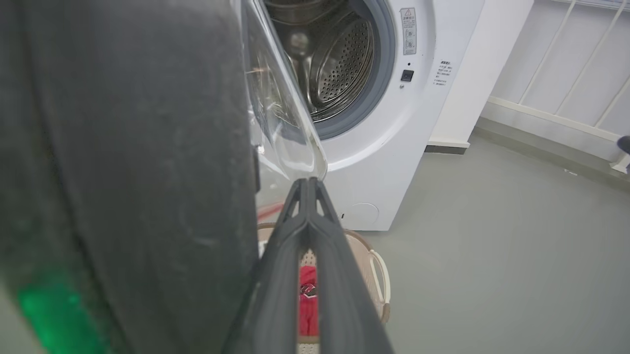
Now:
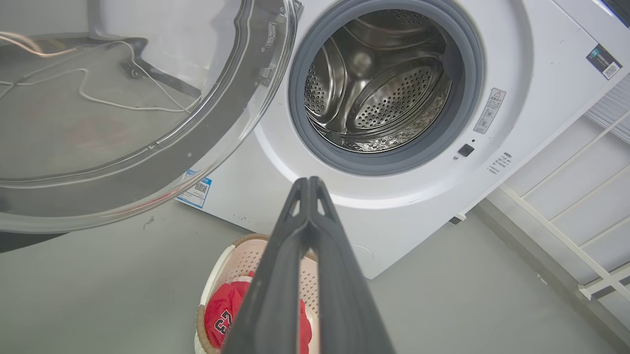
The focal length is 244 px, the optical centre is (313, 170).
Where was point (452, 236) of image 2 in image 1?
[461, 164]
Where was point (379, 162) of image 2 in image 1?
[343, 117]
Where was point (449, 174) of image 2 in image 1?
[404, 103]
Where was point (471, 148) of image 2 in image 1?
[411, 72]
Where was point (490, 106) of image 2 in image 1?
[408, 26]
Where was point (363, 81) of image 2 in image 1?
[309, 58]
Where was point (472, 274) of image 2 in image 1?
[492, 192]
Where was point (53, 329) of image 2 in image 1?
out of view
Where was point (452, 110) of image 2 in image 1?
[377, 46]
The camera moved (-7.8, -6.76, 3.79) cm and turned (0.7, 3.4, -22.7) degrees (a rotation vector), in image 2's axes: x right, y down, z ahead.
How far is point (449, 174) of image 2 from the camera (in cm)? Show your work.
Match in image 1: (404, 103)
Lens distortion: small
Corrected for the turn = (404, 103) rotated by (-0.7, -3.4, 22.7) degrees = (406, 144)
Disparity in x = 406 - 449 = -43 px
Pixels from centre = 406 - 313 = 93 px
Depth = (focal length × move right - pixels from centre × move ahead) / disparity = (244 × (-7.8) - 93 × 3.79) / (-43) = (-1903.2 - 352.47) / (-43) = -2255.67 / (-43) = 52.5 cm
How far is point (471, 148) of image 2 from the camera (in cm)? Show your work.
Match in image 1: (411, 72)
Lens distortion: small
Corrected for the turn = (411, 72) rotated by (-0.7, -3.4, 22.7) degrees = (423, 119)
Disparity in x = 423 - 471 = -48 px
Pixels from centre = 423 - 313 = 110 px
Depth = (focal length × move right - pixels from centre × move ahead) / disparity = (244 × (-7.8) - 110 × 3.79) / (-48) = (-1903.2 - 416.9) / (-48) = -2320.1 / (-48) = 48.3 cm
